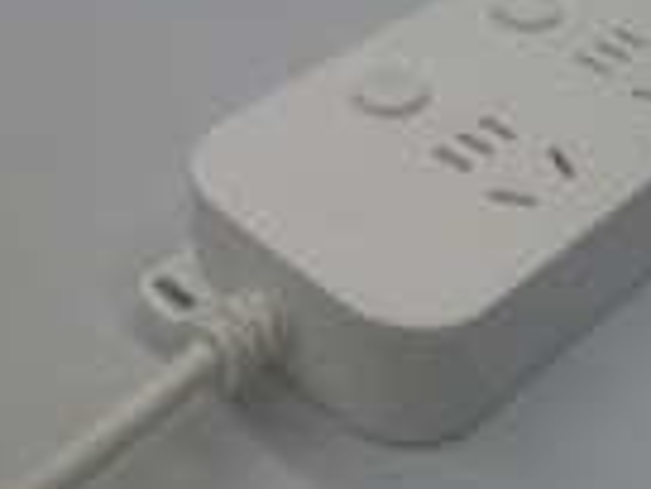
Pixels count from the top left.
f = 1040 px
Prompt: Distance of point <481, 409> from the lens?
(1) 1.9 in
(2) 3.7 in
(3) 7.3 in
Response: 3

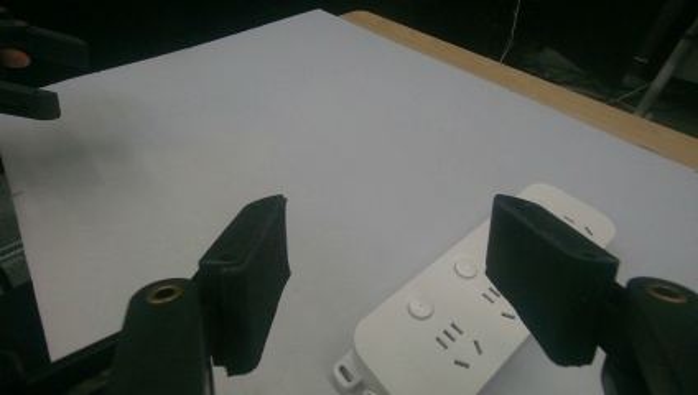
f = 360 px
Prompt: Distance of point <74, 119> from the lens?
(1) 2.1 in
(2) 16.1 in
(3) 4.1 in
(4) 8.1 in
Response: 2

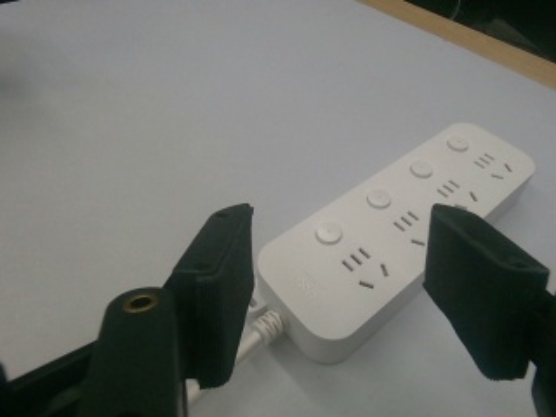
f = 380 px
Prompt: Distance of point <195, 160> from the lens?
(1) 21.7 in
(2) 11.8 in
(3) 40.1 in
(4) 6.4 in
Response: 2

